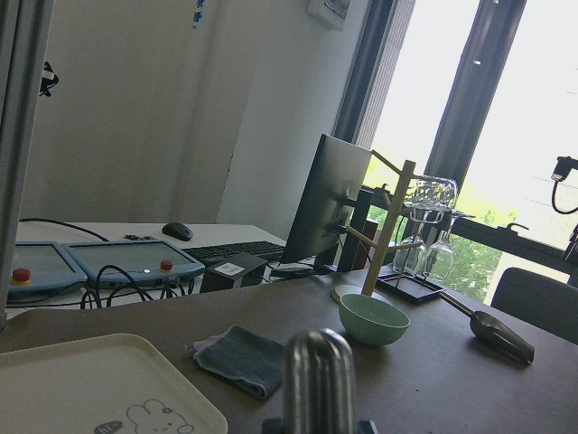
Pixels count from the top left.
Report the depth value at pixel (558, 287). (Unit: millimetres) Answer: ~1955 mm
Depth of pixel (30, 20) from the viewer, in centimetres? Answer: ~43.2 cm
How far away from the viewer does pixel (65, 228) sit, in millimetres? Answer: ~1191 mm
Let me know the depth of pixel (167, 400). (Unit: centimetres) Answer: ~47.1 cm
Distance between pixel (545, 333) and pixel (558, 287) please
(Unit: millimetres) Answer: ~1004 mm
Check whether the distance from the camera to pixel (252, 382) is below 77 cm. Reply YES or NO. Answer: YES
